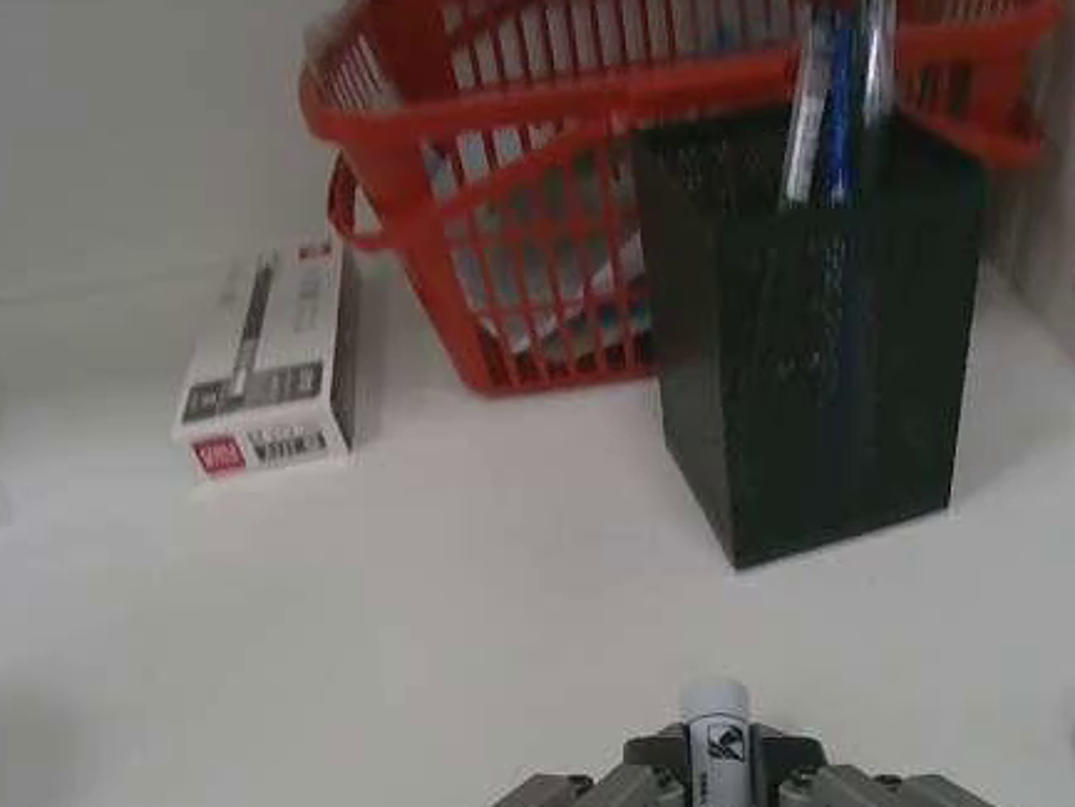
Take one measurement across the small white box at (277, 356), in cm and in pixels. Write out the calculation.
True span ~ 5.9 cm
Edges: (194, 356), (348, 356)
Span in the image = 348 - 194 = 154 px
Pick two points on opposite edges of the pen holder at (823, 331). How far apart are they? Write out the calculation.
True span ~ 9.5 cm
Edges: (654, 348), (973, 317)
Span in the image = sqrt((973 - 654)**2 + (348 - 317)**2) = 321 px
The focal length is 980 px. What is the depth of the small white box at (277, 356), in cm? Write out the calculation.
Distance = focal length * true span / span in the image = 980 * 5.9 / 154 = 37.5 cm
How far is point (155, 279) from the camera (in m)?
0.481
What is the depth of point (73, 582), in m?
0.316
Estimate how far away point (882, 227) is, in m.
0.231
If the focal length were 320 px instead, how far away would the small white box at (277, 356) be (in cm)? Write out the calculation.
Distance = focal length * true span / span in the image = 320 * 5.9 / 154 = 12.3 cm
